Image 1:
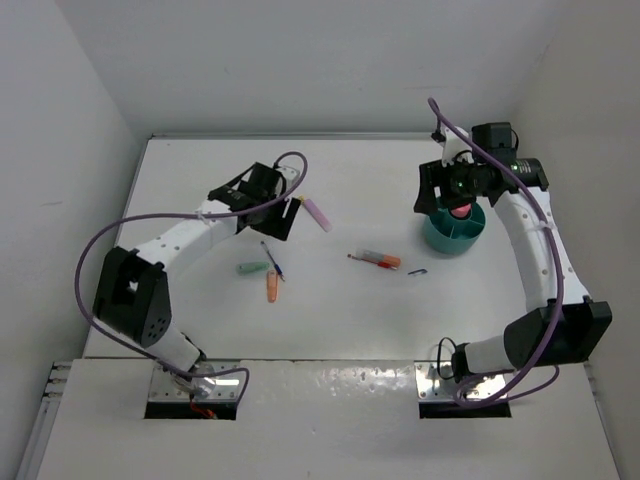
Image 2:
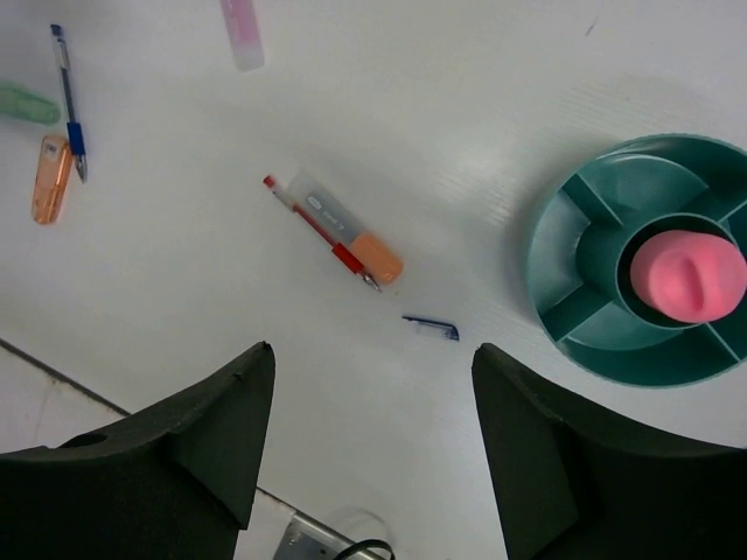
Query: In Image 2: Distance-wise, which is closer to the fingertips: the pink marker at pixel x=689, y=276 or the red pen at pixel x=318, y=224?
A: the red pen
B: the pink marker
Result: B
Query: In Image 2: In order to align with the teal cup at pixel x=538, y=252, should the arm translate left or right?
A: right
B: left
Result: A
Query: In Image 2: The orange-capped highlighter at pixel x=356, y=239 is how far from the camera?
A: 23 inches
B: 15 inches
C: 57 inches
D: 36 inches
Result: B
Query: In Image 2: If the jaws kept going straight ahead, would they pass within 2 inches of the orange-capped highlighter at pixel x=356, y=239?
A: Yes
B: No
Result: B
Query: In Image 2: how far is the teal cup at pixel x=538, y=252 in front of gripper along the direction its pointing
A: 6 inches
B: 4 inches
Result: A
